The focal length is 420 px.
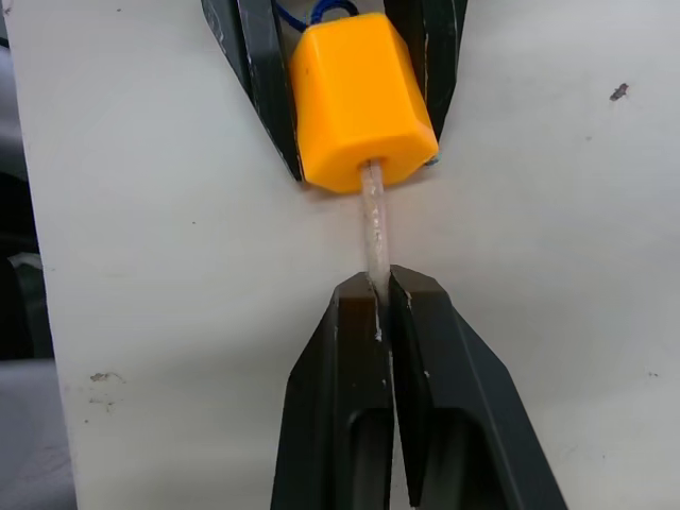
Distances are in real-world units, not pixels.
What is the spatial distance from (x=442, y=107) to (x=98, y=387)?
0.104m

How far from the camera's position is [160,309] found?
101 mm

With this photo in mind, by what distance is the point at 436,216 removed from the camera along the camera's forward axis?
106mm

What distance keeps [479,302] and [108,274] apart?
9.1cm

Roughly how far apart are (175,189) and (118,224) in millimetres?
17

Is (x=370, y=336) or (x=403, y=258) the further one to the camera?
(x=403, y=258)

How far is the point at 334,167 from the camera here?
9.1 centimetres

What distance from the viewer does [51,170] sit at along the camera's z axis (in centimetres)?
10.9

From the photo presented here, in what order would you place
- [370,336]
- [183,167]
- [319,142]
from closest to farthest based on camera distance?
[370,336] < [319,142] < [183,167]

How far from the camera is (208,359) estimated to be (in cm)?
9.8

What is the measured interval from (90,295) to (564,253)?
0.118 metres

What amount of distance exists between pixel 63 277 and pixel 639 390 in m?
0.142

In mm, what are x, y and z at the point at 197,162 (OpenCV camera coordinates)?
(-37, -24, 109)

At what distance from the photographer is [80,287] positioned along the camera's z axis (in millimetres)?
102

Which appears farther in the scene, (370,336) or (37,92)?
(37,92)

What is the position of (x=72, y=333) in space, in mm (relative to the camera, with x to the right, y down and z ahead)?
(-64, 20, 99)

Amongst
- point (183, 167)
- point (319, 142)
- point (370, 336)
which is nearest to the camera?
point (370, 336)

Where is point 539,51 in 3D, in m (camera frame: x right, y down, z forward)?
(0.057, -0.057, 0.118)

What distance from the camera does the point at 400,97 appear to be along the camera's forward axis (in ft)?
0.282

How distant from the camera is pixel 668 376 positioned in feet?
0.323

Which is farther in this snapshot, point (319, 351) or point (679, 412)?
point (679, 412)

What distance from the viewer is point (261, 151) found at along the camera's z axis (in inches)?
4.34

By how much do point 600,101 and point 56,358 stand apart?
0.512ft
